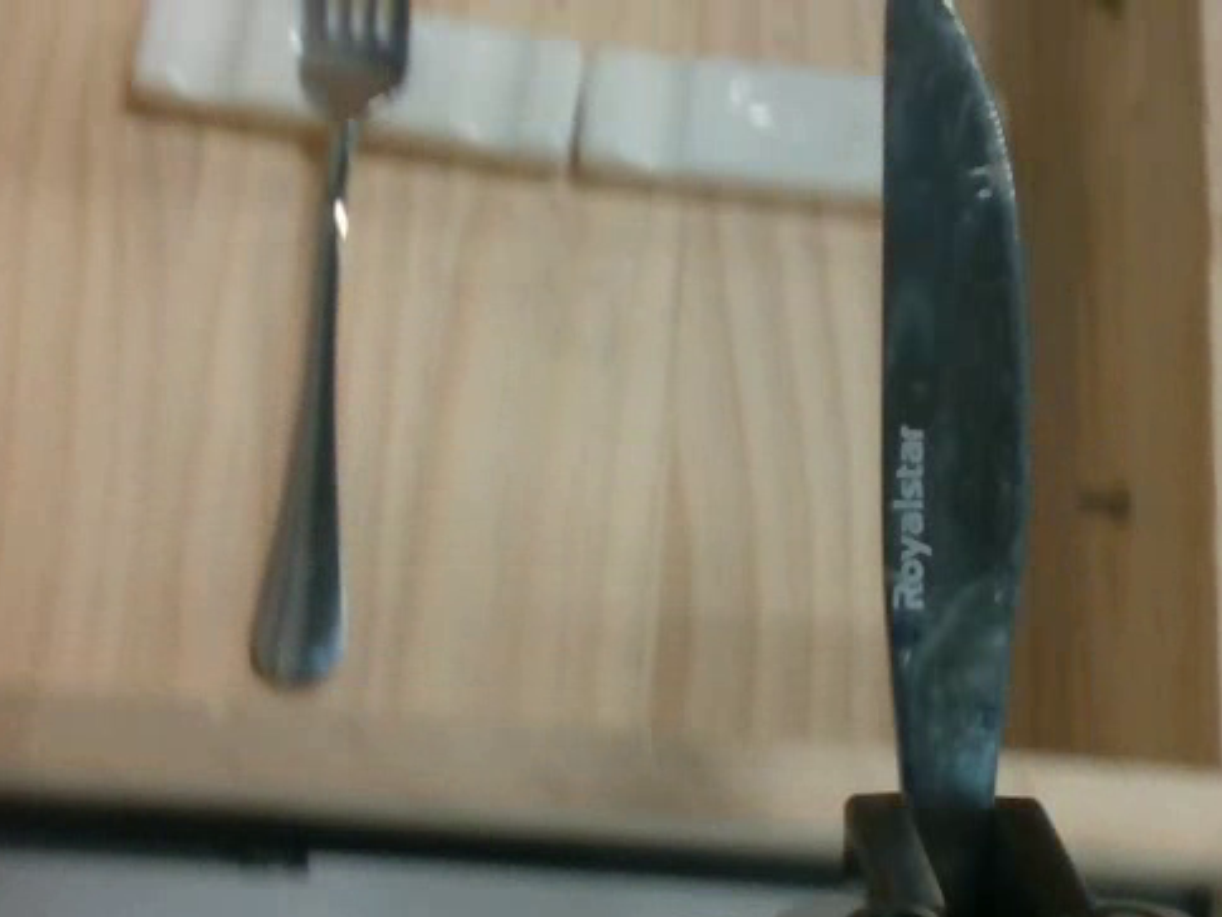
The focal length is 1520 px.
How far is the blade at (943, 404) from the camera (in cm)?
16.9
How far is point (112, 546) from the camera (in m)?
0.378
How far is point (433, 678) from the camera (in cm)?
37.4
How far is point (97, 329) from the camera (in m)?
0.392
